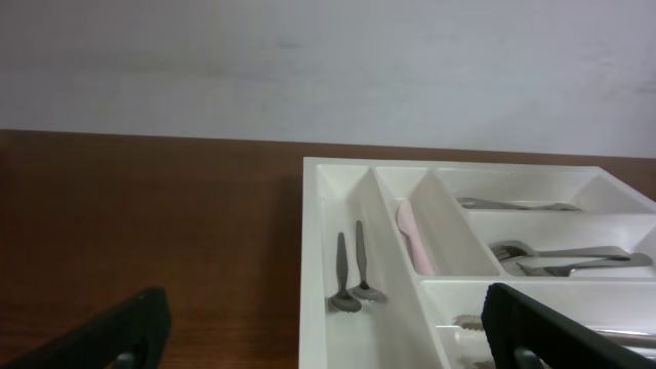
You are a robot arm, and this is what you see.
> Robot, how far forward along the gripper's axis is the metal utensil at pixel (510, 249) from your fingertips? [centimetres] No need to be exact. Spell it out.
twenty-three centimetres
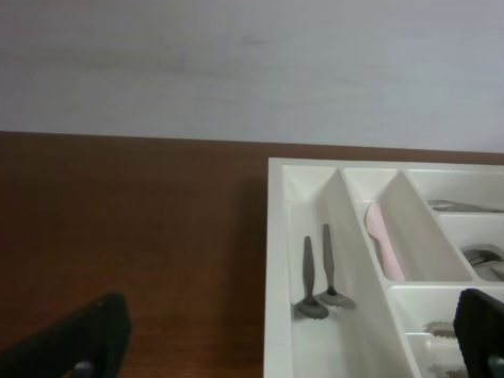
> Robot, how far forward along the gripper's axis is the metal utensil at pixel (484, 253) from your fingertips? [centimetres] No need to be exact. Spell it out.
twenty-three centimetres
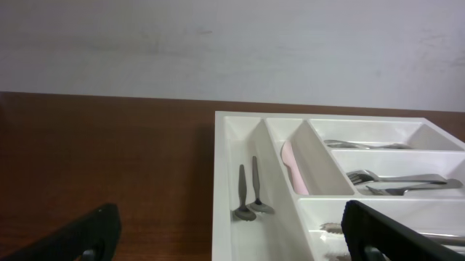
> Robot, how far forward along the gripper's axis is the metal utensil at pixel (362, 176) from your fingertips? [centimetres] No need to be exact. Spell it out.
twenty-three centimetres
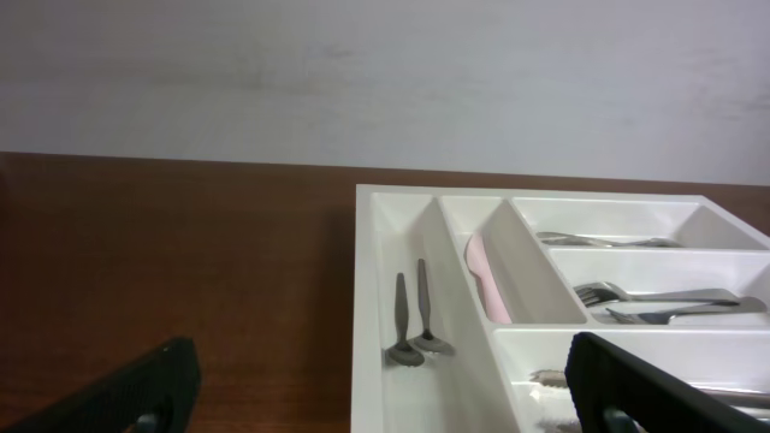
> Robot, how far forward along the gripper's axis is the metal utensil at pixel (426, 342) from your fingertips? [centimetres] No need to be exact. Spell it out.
sixteen centimetres
